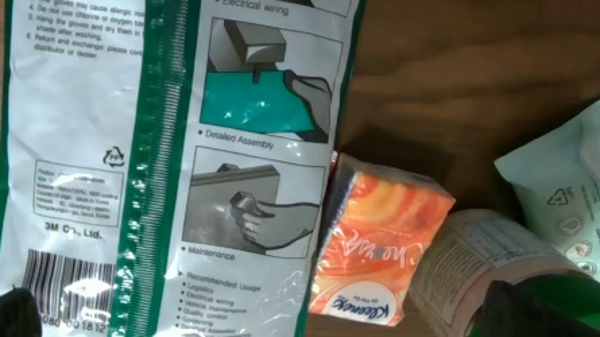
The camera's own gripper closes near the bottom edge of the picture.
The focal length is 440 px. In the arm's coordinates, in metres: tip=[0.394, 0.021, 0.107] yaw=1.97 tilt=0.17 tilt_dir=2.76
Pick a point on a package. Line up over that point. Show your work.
Package: pixel (596, 175)
Where the gripper would land: (228, 192)
Gap right in the image ≈ 0.174 m
Gap up in the image ≈ -0.004 m
Image right, in the arm's axes = (cos(yaw), sin(yaw)) = (cos(1.97), sin(1.97)) = (-0.389, 0.921)
Image up, in the arm's axes = (-sin(yaw), cos(yaw)) = (-0.921, -0.389)
Move = gap right * image right + gap up * image up = 0.174 * (-0.389, 0.921) + (-0.004) * (-0.921, -0.389) = (-0.064, 0.162) m
Target = tip + move = (0.394, 0.021) + (-0.064, 0.162) = (0.330, 0.183) m
Distance to move = sqrt((-0.064)^2 + 0.162^2) = 0.174 m
Lined up before the move (within 0.02 m)? 0.174 >= 0.02, so no
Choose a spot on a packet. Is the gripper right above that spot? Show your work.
Packet: pixel (165, 155)
Where the gripper would land: (228, 192)
Gap right in the image ≈ -0.024 m
Gap up in the image ≈ 0.013 m
Image right, in the arm's axes = (cos(yaw), sin(yaw)) = (cos(1.97), sin(1.97)) = (-0.389, 0.921)
Image up, in the arm's axes = (-sin(yaw), cos(yaw)) = (-0.921, -0.389)
Move = gap right * image right + gap up * image up = -0.024 * (-0.389, 0.921) + 0.013 * (-0.921, -0.389) = (-0.003, -0.027) m
Target = tip + move = (0.394, 0.021) + (-0.003, -0.027) = (0.391, -0.006) m
Distance to move = sqrt((-0.003)^2 + (-0.027)^2) = 0.027 m
Lined up (within 0.02 m)? 0.027 >= 0.02, so no
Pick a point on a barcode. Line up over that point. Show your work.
Barcode: pixel (69, 282)
Where the gripper would land: (228, 192)
Gap right in the image ≈ -0.066 m
Gap up in the image ≈ -0.038 m
Image right, in the arm's axes = (cos(yaw), sin(yaw)) = (cos(1.97), sin(1.97)) = (-0.389, 0.921)
Image up, in the arm's axes = (-sin(yaw), cos(yaw)) = (-0.921, -0.389)
Move = gap right * image right + gap up * image up = -0.066 * (-0.389, 0.921) + (-0.038) * (-0.921, -0.389) = (0.061, -0.046) m
Target = tip + move = (0.394, 0.021) + (0.061, -0.046) = (0.455, -0.025) m
Distance to move = sqrt(0.061^2 + (-0.046)^2) = 0.076 m
Lined up before the move (within 0.02 m)? 0.076 >= 0.02, so no
